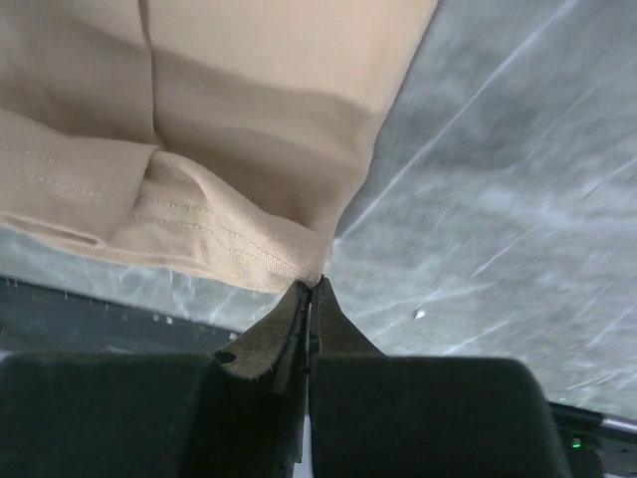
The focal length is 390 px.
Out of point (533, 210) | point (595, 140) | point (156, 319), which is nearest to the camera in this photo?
point (595, 140)

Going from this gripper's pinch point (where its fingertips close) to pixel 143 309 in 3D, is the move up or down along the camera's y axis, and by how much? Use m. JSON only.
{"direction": "down", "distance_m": 0.039}

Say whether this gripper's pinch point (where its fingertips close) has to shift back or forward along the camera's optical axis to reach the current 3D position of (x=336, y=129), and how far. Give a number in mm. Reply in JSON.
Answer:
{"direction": "forward", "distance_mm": 25}

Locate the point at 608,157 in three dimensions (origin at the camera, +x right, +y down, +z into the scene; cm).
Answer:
(12.3, -3.5, 16.9)

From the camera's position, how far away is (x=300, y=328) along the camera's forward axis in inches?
3.79

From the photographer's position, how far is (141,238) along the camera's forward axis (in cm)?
15.0

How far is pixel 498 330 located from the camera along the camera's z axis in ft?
0.859

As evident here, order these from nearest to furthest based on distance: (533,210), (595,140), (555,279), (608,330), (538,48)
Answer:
(538,48) < (595,140) < (533,210) < (555,279) < (608,330)

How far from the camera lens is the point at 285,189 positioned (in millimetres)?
194

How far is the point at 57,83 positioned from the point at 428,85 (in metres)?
0.163

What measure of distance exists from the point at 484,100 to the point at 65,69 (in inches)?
7.11

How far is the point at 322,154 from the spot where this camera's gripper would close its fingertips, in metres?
0.066

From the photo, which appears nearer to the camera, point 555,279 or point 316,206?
point 316,206

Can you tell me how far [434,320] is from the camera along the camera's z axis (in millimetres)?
264

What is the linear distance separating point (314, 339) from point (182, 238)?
8.5 cm

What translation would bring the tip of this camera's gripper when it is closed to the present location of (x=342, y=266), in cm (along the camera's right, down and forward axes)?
(1.5, -0.1, 9.1)

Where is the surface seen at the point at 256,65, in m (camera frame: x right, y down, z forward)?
(-0.029, -0.071, 0.161)

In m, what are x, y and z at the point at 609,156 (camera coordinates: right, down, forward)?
(0.123, -0.035, 0.168)

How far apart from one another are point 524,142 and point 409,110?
5.3 centimetres

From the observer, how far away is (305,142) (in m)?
0.180

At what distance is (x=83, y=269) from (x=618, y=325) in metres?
0.363

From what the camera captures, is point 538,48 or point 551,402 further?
point 551,402

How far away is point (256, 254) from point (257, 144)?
0.203 ft

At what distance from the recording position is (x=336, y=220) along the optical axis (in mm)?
205

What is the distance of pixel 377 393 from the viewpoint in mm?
32

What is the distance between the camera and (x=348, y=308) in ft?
0.881

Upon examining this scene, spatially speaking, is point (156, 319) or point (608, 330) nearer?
point (608, 330)
